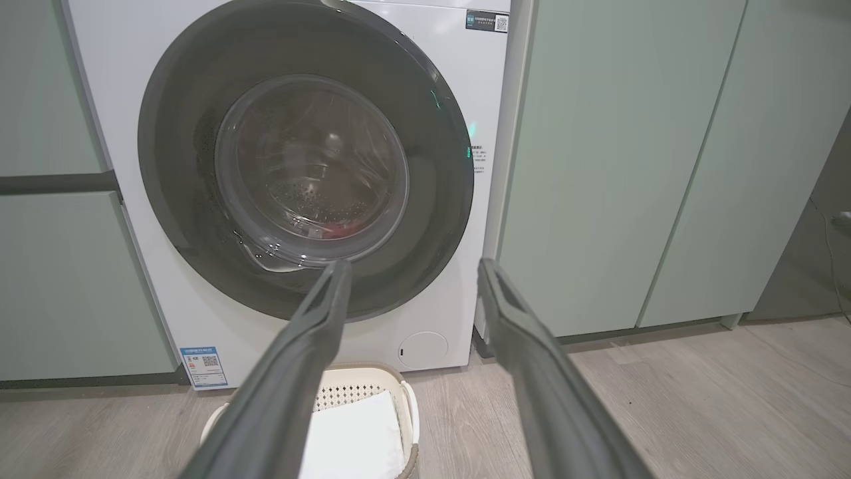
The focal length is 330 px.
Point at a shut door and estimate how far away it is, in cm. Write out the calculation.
Position in the image: (179, 219)
Endpoints: (139, 160), (473, 160)
Span in pixels = 473 − 139 = 334 px
Actual span ≈ 49.7 cm
Distance = focal length × actual span ÷ span in pixels = 330 × 49.7 ÷ 334 = 49.1 cm
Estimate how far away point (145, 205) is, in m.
0.509
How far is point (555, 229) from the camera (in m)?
0.666
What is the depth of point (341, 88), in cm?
49.4
